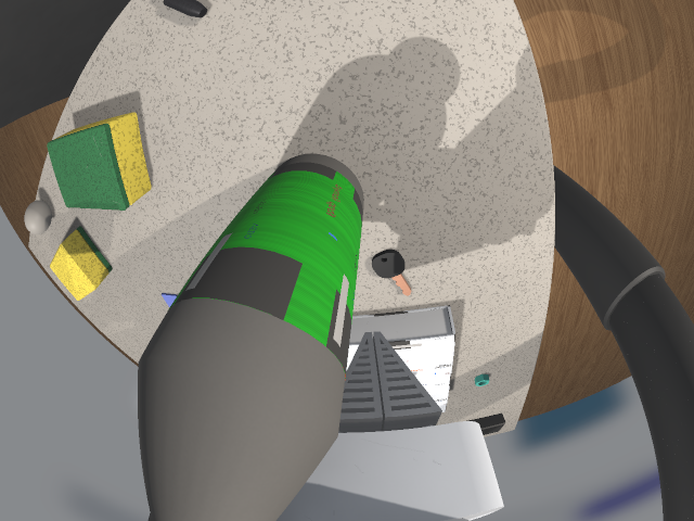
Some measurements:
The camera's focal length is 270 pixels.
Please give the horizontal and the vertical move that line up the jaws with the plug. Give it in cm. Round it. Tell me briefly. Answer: Jog 9 cm left and 19 cm up.
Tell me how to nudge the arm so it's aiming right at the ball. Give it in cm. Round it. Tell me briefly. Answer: Move 35 cm left and 7 cm up.
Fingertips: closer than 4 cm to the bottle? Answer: No.
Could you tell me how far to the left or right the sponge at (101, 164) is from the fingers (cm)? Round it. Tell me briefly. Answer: Something like 17 cm left.
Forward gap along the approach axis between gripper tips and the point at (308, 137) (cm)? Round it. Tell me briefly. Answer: Estimated 4 cm.
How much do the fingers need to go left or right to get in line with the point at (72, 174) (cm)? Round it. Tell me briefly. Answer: Maybe 21 cm left.
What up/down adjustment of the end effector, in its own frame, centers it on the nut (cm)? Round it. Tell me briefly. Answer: The nut is 14 cm down.
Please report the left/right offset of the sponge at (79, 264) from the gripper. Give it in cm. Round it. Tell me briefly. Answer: 29 cm left.
